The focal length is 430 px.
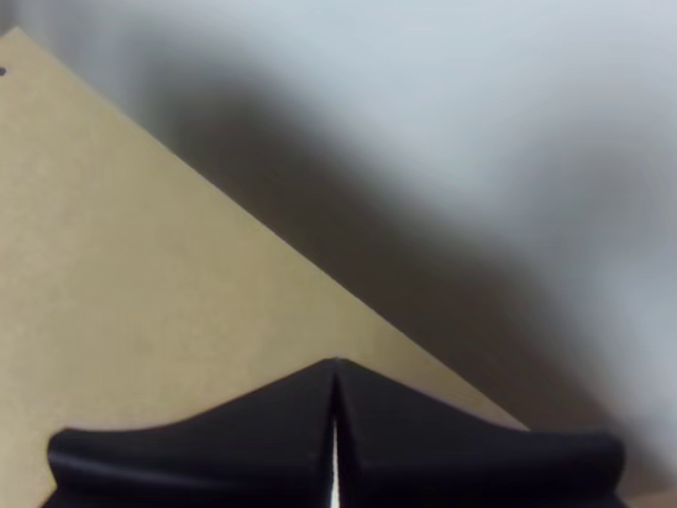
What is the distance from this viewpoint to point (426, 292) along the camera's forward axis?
0.503m

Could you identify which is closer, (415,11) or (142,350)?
(142,350)

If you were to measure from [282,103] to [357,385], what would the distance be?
0.364 metres

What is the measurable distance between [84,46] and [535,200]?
56.1 centimetres

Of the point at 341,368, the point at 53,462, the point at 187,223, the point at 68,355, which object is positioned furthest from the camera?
the point at 187,223

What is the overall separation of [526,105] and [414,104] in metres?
0.094

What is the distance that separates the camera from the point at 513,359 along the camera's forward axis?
1.722 feet

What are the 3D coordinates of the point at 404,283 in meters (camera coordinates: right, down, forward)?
(0.080, 0.036, 0.509)

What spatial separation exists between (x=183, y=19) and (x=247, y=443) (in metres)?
0.432

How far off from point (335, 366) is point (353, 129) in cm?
32.3

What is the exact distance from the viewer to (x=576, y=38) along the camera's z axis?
234 mm

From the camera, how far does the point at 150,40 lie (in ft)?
1.305

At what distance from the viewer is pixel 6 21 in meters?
0.457

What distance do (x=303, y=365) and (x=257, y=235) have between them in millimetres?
62

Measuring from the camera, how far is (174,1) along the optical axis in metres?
0.350

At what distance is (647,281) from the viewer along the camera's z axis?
33.9 cm

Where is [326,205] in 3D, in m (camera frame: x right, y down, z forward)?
(-0.013, -0.053, 0.469)

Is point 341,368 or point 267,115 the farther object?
point 267,115

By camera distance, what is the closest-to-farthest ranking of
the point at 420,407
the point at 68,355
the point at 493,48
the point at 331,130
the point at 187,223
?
the point at 420,407, the point at 68,355, the point at 187,223, the point at 493,48, the point at 331,130

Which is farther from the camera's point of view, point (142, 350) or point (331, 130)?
point (331, 130)

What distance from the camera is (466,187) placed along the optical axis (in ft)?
1.221

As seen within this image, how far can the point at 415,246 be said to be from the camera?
456mm

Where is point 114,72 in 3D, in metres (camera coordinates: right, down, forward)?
(-0.283, -0.231, 0.451)
